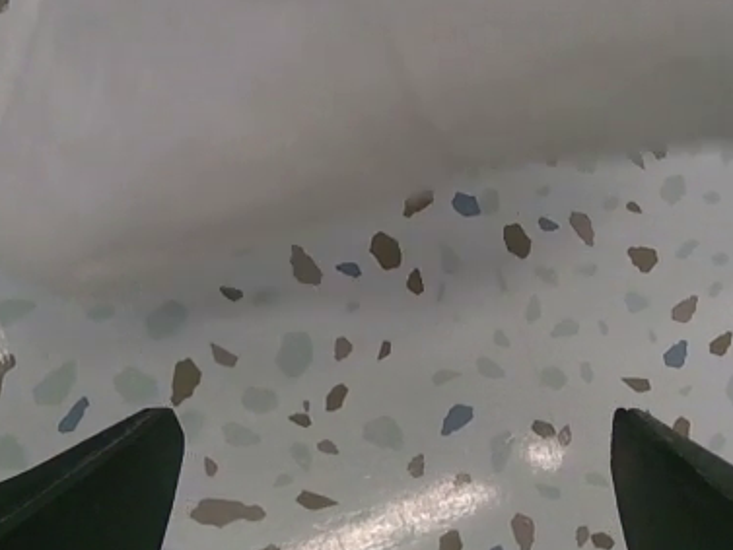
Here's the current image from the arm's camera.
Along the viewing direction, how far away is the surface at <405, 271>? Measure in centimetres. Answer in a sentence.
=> That's 37.1 cm.
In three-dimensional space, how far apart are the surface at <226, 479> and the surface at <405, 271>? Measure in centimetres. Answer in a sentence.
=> My estimate is 12.7 cm.
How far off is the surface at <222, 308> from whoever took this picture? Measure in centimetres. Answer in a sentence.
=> I'd estimate 34.6 cm.
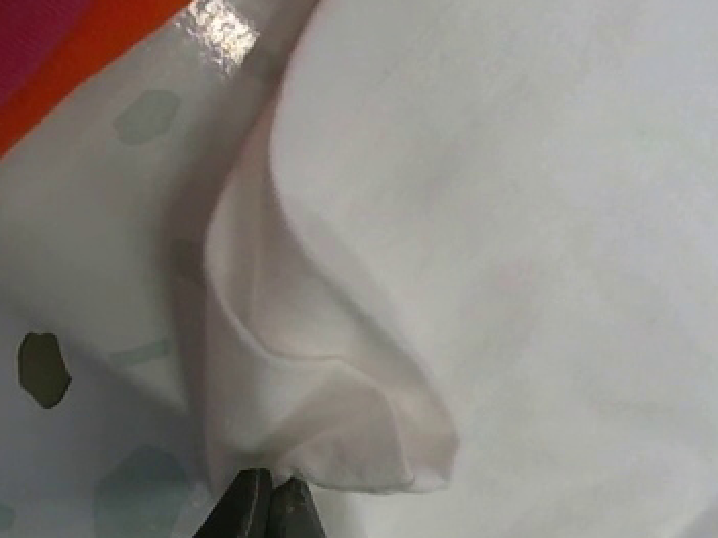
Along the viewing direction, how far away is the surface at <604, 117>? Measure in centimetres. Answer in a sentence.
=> That's 16.0 cm.
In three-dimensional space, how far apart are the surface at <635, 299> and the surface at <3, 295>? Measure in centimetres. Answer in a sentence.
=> My estimate is 12.7 cm.
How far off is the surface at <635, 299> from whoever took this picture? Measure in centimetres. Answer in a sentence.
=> I'd estimate 17.5 cm.
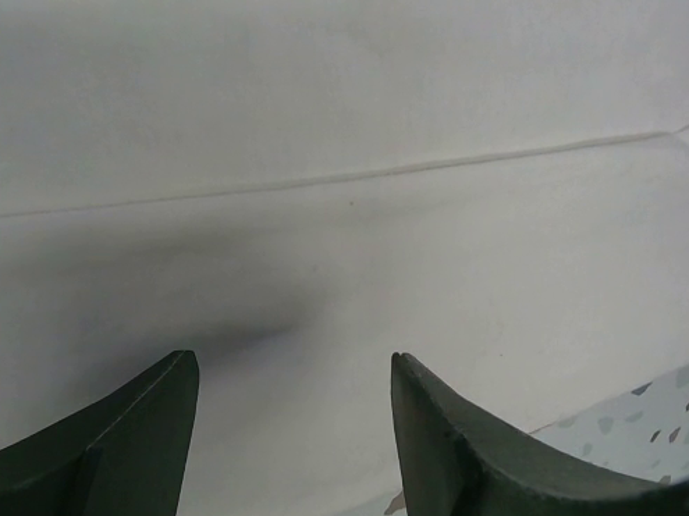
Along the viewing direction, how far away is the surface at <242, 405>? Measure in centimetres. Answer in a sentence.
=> That's 17.2 cm.
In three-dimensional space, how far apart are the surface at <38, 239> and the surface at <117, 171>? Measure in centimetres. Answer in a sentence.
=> My estimate is 2.5 cm.
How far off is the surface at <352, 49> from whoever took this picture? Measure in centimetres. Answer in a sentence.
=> I'd estimate 15.1 cm.
